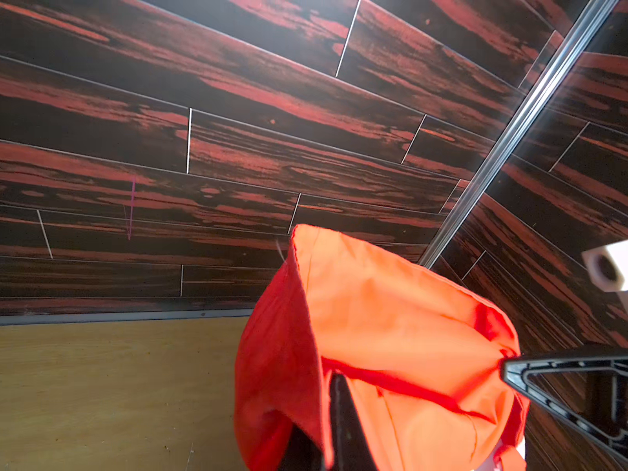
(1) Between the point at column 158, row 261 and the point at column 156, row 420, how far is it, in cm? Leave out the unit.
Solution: 30.0
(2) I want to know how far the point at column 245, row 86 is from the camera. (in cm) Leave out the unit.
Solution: 45.2
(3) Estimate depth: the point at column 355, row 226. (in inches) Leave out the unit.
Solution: 28.2
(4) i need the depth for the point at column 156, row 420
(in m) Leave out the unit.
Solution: 0.520
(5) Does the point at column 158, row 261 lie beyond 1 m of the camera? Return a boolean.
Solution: False
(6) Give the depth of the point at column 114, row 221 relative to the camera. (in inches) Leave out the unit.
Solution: 21.0
